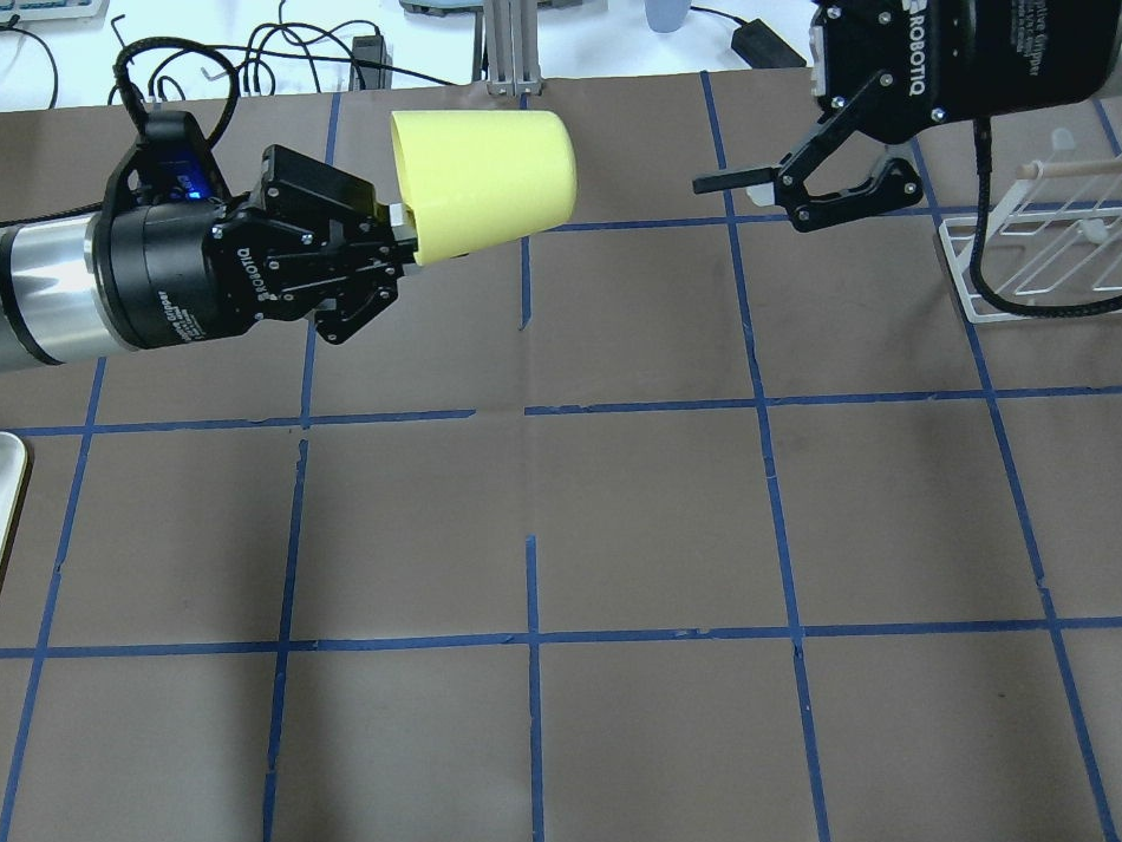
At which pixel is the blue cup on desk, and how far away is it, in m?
(665, 15), 1.180 m
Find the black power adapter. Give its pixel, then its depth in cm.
(755, 40), 116.1 cm
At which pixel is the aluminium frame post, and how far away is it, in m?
(513, 56), 1.005 m
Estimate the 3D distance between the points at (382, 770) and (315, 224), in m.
0.519
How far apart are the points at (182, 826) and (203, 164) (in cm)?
58.0
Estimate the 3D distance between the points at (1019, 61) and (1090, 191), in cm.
72.8
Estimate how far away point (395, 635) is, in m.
0.794
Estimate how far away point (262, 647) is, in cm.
79.9
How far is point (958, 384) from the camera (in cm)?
86.7
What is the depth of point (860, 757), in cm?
73.1
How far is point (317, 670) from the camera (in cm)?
78.4
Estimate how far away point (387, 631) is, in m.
0.796
